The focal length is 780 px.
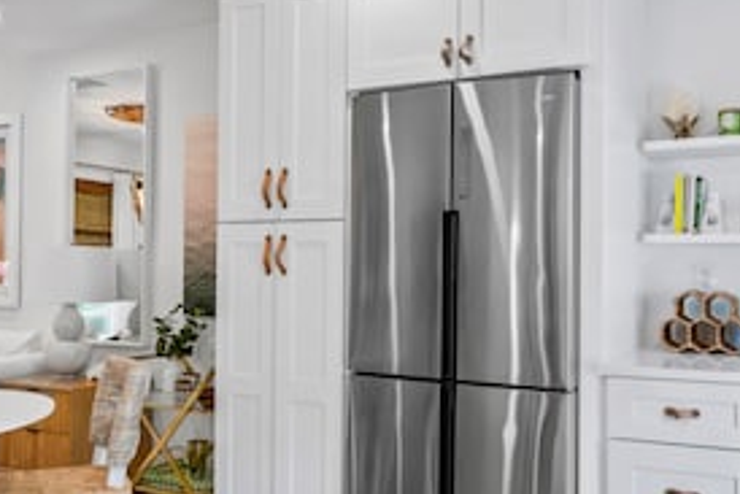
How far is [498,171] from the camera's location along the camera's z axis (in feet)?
8.83

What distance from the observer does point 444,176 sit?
2.81 metres

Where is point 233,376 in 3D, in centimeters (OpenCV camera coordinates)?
(-55, 55, 343)

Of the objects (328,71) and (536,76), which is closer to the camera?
(536,76)

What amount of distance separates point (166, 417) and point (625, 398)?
110 inches

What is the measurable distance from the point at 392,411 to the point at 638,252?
114 cm

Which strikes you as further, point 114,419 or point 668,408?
point 114,419

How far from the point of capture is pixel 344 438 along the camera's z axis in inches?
121

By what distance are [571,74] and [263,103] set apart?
1.37 meters

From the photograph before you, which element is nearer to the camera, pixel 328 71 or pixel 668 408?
pixel 668 408

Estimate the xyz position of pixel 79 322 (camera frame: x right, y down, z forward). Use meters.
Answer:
(-1.64, 0.45, 4.90)

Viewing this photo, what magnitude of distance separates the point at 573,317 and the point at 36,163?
410 centimetres

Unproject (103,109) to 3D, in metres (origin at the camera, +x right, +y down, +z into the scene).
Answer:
(-1.56, -0.83, 5.08)

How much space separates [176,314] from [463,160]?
7.99ft

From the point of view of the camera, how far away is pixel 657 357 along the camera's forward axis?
2669mm

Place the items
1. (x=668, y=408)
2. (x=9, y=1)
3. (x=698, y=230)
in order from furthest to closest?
(x=9, y=1), (x=698, y=230), (x=668, y=408)

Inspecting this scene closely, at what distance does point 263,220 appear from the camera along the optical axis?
3.36 metres

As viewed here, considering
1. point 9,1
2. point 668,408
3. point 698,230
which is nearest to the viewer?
point 668,408

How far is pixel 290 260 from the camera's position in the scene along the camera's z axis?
326cm

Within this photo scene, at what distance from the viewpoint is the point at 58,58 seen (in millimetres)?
5360

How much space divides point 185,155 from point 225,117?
1254mm

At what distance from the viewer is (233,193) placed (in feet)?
11.3

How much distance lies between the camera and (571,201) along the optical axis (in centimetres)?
254
